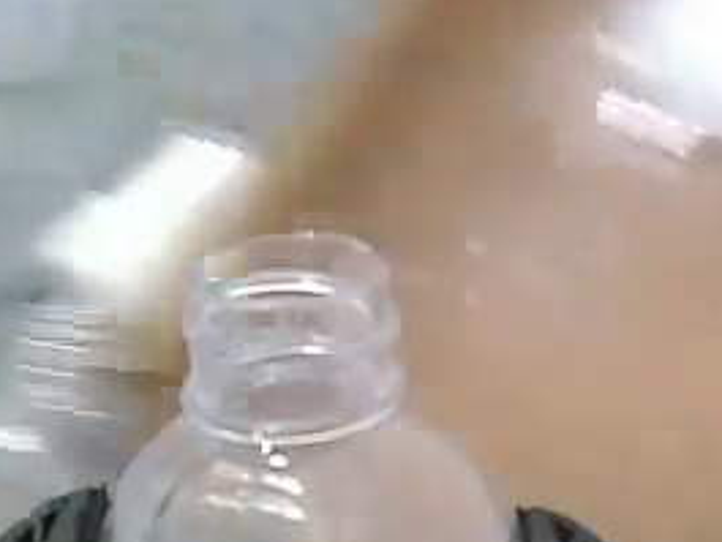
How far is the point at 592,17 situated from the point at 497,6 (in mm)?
23

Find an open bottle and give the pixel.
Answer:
(290, 371)

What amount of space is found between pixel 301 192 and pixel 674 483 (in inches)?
4.07

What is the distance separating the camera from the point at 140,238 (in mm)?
256

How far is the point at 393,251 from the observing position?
0.273 m

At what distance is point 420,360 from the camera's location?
265mm

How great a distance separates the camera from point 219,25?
0.935 feet

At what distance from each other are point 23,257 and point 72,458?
0.044 m

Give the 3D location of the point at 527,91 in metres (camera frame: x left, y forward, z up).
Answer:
(-0.039, 0.291, 0.042)

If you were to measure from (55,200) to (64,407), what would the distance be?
4.6 cm

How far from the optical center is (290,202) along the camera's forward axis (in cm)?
26.8

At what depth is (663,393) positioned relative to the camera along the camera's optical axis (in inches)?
10.72

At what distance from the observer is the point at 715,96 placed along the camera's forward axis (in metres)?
0.298

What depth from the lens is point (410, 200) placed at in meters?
0.278

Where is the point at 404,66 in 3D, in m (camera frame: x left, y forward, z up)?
(-0.010, 0.289, 0.047)
